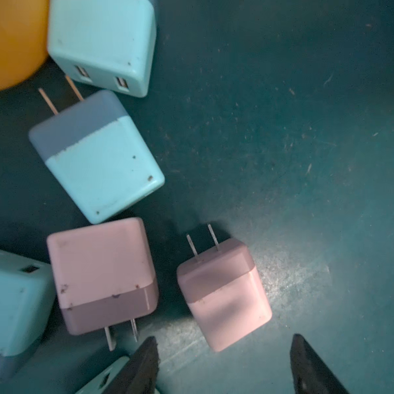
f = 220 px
Measured from the camera, the pink plug at (223, 292) is 10.9 cm away.
The distance from the camera to pixel (354, 270) minus the distance to pixel (2, 134) comes out to 2.1 cm.
The estimated depth of pixel (53, 290) from the camera is 12.1 cm.
